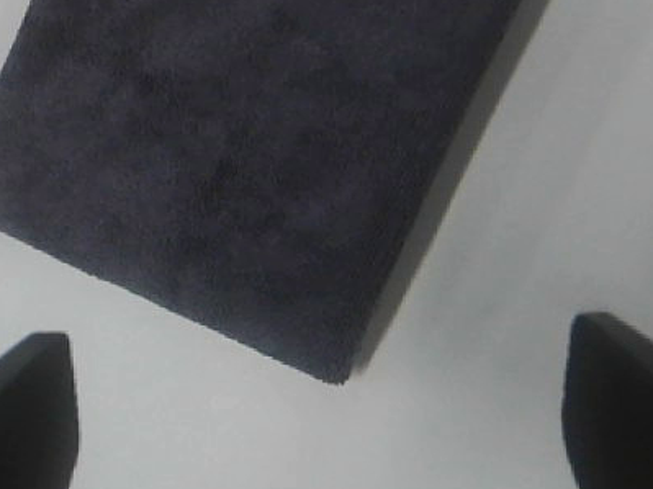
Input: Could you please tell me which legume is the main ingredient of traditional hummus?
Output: Chickpeas
Input: Would you say pixel 218,218 sits under 0.1 m away from the camera? Reply YES or NO.
Output: NO
Input: Depth-wise, pixel 421,28 or pixel 33,432: which comes first?
Output: Pixel 33,432 is in front.
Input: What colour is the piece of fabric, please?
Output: The fabric is a dark purplish grey.
Input: Checking: how far is pixel 135,161 from my camera right now?
Output: Its depth is about 0.245 m.
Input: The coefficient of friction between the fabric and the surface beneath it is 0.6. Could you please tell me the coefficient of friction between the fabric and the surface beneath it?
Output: The coefficient of friction between them is 0.6.
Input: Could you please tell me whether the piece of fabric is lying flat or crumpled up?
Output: Lying flat
Input: Please report the distance between the lens and the towel near 262,85.
Output: That's 0.235 m.
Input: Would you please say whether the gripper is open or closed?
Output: It is open
